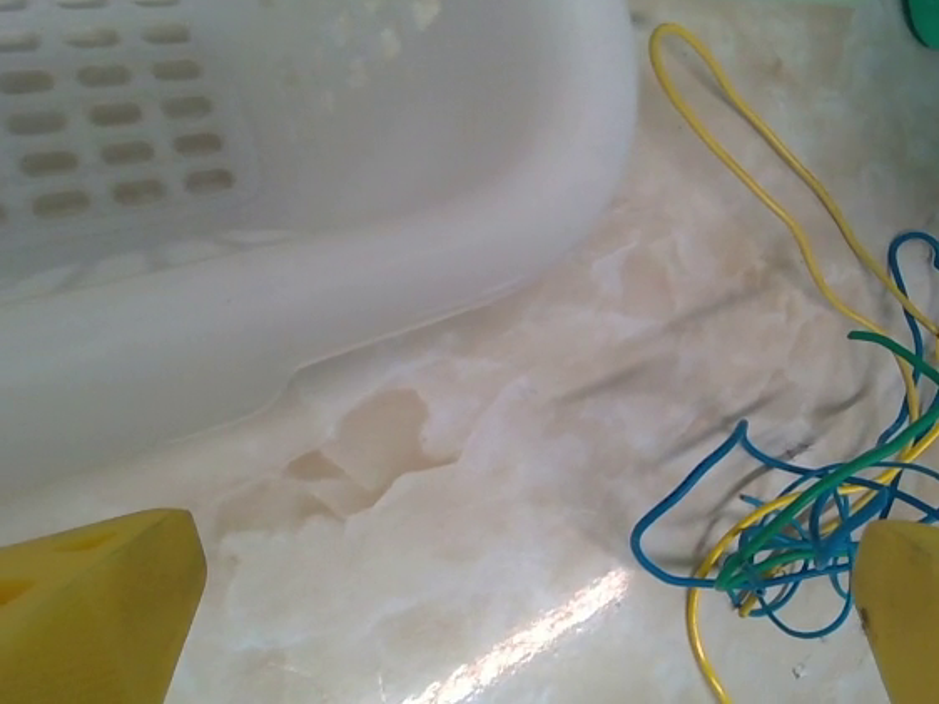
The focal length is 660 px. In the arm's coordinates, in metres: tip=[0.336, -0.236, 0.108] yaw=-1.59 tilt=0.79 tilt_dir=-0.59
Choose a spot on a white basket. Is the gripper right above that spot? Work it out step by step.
White basket: pixel (273, 67)
Spot straight below the gripper: (362, 494)
Error right in the picture ≈ -0.031 m
Error up in the picture ≈ 0.109 m
Picture right, in the arm's axes = (cos(yaw), sin(yaw)) = (cos(-1.59), sin(-1.59)) = (-0.019, -1.000)
Picture up, in the arm's axes = (-sin(yaw), cos(yaw)) = (1.000, -0.019)
Move = error right * picture right + error up * picture up = -0.031 * (-0.019, -1.000) + 0.109 * (1.000, -0.019) = (0.110, 0.029) m
New position = tip + move = (0.336, -0.236) + (0.110, 0.029) = (0.446, -0.207) m
Length of the move = sqrt(0.110^2 + 0.029^2) = 0.114 m
Lined up (within 0.02 m)? 0.114 >= 0.02, so no
